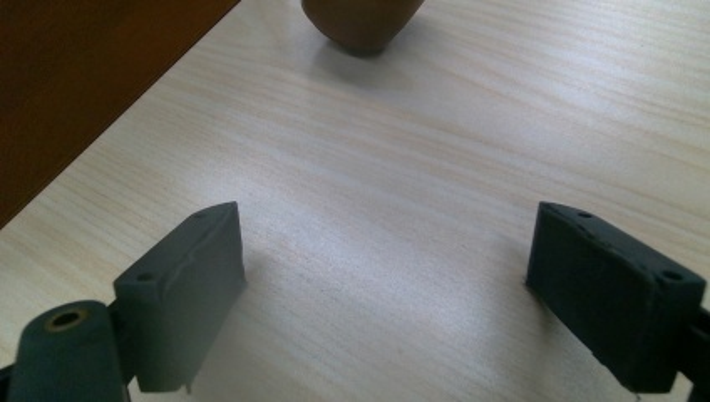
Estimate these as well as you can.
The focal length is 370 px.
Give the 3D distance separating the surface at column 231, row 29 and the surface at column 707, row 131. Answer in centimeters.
18.6
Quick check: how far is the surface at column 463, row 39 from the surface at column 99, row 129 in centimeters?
14.4
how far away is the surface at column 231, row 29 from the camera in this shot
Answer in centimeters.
15.5
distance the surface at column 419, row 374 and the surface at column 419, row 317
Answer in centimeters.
1.4
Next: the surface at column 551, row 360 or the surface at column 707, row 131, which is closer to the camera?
surface at column 551, row 360
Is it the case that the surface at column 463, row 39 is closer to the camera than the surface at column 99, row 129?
No.
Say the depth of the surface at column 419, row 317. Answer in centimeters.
10.0
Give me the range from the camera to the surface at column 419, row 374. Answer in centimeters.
9.3
